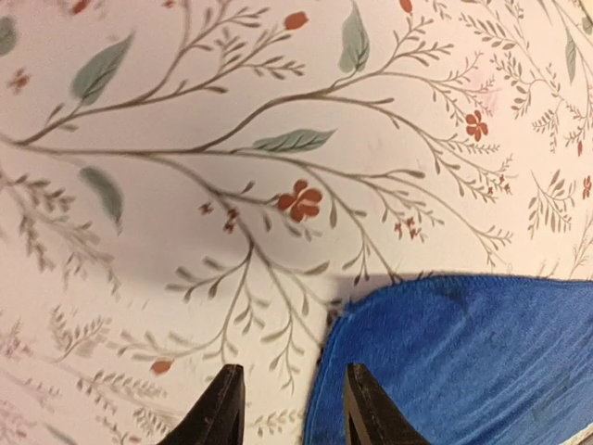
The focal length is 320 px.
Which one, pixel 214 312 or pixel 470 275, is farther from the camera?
pixel 470 275

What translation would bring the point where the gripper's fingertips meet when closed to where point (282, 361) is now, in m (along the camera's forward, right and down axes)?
(0.037, -0.005, 0.012)

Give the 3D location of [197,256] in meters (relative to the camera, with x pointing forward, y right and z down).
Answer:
(0.114, -0.036, 0.014)

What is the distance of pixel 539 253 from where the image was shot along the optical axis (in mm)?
154

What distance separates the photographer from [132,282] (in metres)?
0.111

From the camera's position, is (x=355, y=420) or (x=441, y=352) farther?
(x=441, y=352)

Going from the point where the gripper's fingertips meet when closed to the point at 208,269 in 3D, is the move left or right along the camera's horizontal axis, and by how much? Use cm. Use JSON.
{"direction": "left", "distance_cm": 3.3}

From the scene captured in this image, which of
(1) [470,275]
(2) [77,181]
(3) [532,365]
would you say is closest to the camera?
(2) [77,181]

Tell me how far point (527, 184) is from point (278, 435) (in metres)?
0.192

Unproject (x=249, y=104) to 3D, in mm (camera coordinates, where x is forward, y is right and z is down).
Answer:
(106, -15, -40)

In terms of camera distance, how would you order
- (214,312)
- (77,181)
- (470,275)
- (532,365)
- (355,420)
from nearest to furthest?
(355,420) → (77,181) → (214,312) → (470,275) → (532,365)

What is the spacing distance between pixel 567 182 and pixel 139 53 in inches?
9.44

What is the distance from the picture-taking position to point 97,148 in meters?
0.098

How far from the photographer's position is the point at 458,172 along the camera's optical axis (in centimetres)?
12.9

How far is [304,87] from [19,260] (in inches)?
5.38

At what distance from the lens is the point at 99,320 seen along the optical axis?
0.363 feet

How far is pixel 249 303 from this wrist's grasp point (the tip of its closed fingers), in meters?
0.038

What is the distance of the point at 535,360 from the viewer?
0.182 metres

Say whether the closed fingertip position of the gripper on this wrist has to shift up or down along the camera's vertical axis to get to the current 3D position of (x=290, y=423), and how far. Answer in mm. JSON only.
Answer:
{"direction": "down", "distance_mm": 55}

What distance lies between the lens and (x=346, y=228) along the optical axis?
123 millimetres

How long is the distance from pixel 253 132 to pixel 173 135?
28mm

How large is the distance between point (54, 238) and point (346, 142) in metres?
0.122

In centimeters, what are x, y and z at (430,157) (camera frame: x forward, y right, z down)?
(12.4, 5.8, -2.6)

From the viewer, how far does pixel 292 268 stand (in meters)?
0.122

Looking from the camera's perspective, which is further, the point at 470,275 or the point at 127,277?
the point at 470,275

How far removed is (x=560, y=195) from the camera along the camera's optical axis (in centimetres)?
14.9

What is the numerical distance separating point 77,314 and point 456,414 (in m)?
0.236
